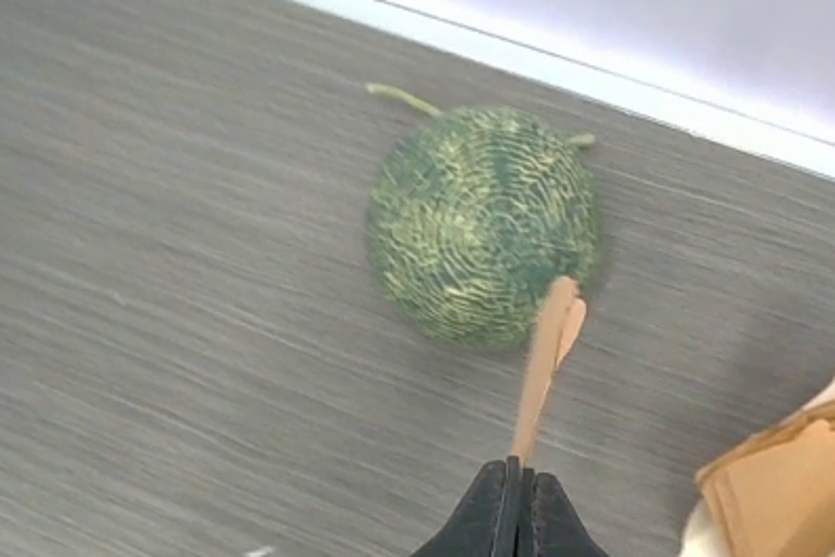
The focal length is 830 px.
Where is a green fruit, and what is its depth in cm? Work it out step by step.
Location: (483, 212)
Opposite edges: (483, 347), (487, 108)
Apparent span = √((487 - 483)² + (347 - 108)²) = 239 px
True span ≈ 11.0 cm
Depth = focal length × true span / apparent span = 830 × 11.0 / 239 = 38.2 cm
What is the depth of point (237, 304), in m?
0.482
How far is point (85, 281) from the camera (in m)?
0.491
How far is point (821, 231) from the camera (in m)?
0.479
